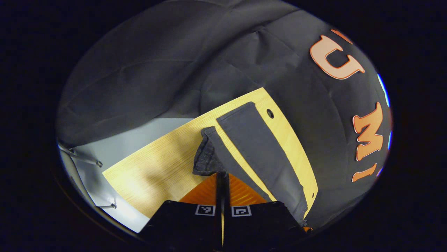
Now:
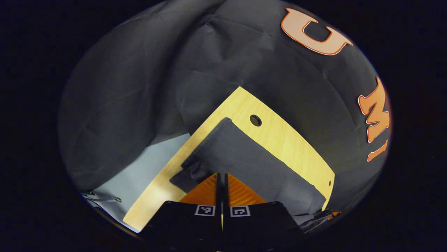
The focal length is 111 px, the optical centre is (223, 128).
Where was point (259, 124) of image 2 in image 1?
[272, 117]
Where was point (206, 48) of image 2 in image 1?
[248, 51]
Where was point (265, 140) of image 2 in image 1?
[275, 130]
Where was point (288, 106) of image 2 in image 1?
[295, 112]
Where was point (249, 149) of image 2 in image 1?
[262, 129]
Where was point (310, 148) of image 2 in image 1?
[304, 153]
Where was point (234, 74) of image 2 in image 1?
[260, 77]
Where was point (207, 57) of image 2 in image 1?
[246, 58]
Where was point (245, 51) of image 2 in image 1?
[276, 62]
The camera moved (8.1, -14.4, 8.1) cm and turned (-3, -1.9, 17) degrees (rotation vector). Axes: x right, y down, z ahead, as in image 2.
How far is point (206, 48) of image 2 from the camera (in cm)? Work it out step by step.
Match in image 1: (248, 51)
Lens distortion: too large to triangulate
Estimated depth ≈ 39.5 cm
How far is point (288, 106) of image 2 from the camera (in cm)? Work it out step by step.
Match in image 1: (295, 112)
Lens distortion: too large to triangulate
Estimated depth ≈ 47.0 cm
